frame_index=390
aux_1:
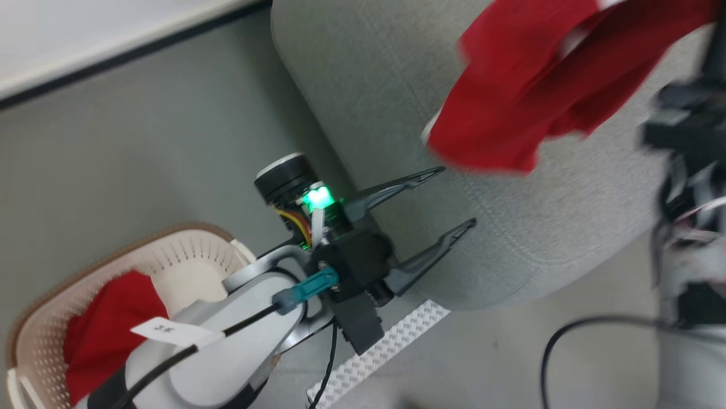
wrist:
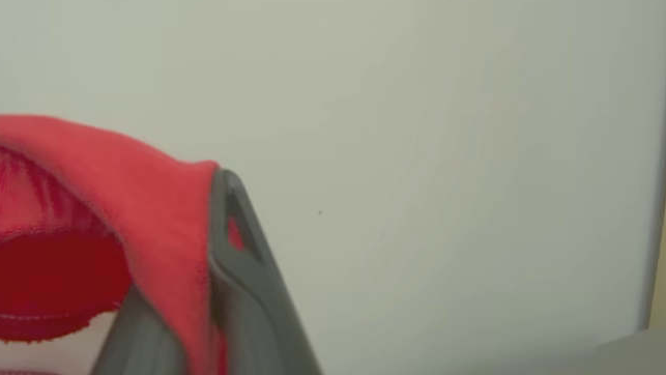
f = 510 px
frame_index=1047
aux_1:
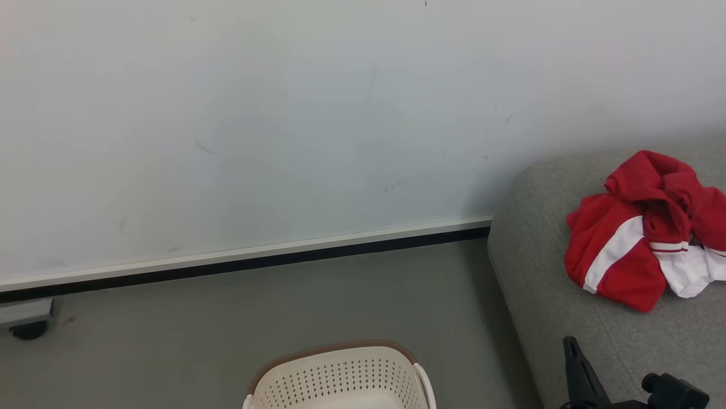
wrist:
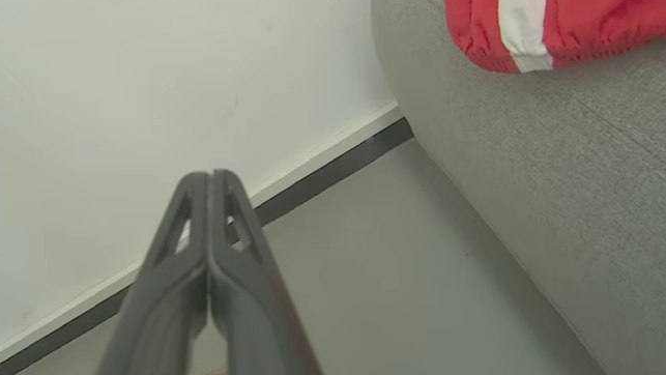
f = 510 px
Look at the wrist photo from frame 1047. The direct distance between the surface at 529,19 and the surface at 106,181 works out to 56.6 centimeters.
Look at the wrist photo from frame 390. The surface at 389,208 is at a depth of 70.3 centimeters.
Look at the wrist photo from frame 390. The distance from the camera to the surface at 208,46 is 50.9 centimeters.
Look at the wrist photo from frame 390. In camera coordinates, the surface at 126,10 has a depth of 45.0 centimeters.
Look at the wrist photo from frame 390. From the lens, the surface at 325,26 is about 58.8 centimeters away.
